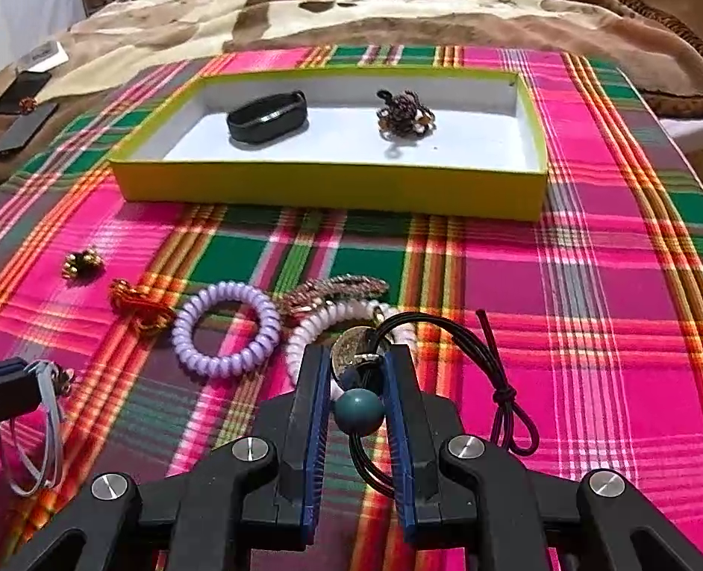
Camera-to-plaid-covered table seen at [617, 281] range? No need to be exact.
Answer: approx. 21 cm
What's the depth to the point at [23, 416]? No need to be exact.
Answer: approx. 18 cm
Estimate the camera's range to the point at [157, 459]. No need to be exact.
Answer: approx. 17 cm
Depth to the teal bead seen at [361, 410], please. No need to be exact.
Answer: approx. 11 cm
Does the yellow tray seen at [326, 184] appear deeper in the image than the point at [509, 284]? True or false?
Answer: true
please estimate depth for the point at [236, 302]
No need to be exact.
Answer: approx. 23 cm
